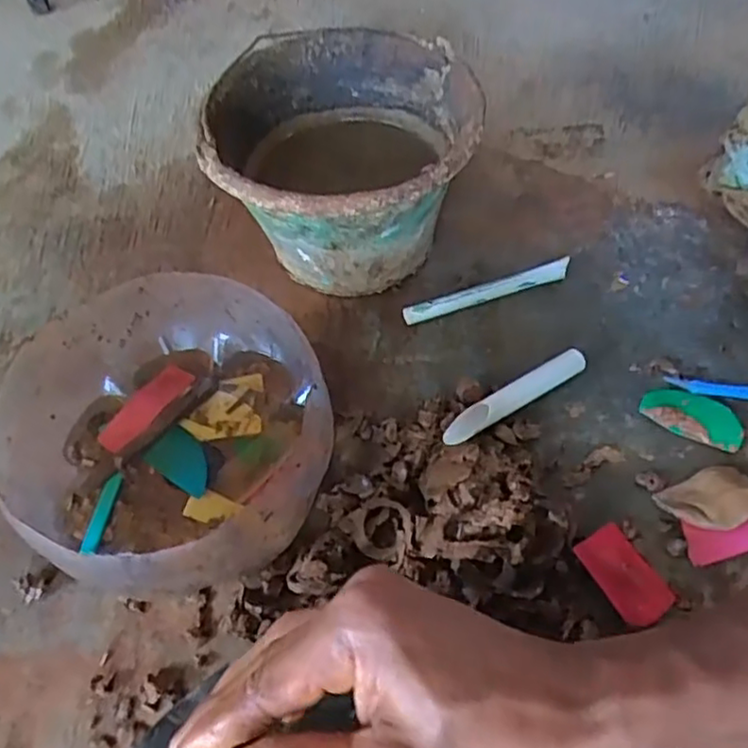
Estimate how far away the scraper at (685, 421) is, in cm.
58.3
